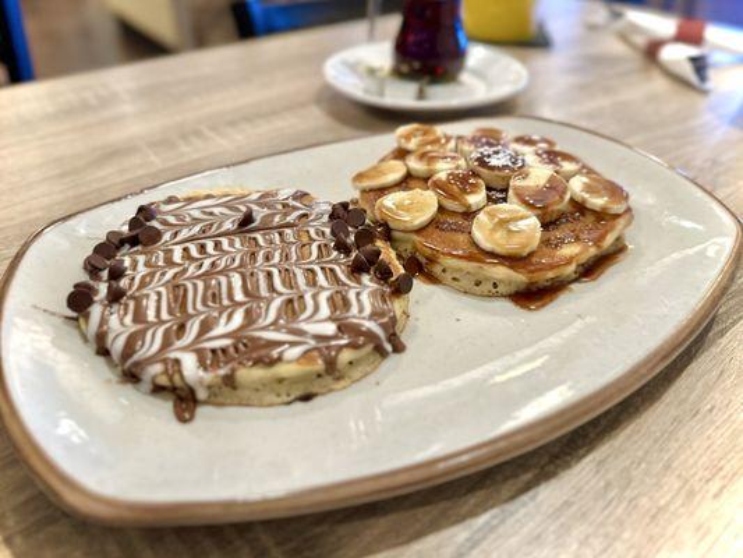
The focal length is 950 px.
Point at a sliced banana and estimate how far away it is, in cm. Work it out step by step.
Position in the image: (506, 230)
Edges: (473, 225), (540, 236)
Span in the image = sqrt((540 - 473)^2 + (236 - 225)^2) = 68 px
Real span ≈ 3.1 cm
Depth = focal length * real span / span in the image = 950 * 3.1 / 68 = 43.3 cm
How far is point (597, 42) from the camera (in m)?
0.772
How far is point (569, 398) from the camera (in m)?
0.364
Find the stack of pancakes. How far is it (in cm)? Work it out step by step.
Position in the image: (492, 208)
Edges: (353, 180), (623, 230)
Span in the image = sqrt((623 - 353)^2 + (230 - 180)^2) = 275 px
Real span ≈ 13.1 cm
Depth = focal length * real span / span in the image = 950 * 13.1 / 275 = 45.3 cm
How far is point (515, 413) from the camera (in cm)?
35.9
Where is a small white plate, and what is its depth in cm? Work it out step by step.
Position in the image: (402, 94)
Edges: (325, 77), (527, 81)
Span in the image = sqrt((527 - 325)^2 + (81 - 77)^2) = 202 px
Real span ≈ 13.6 cm
Depth = focal length * real span / span in the image = 950 * 13.6 / 202 = 64.0 cm
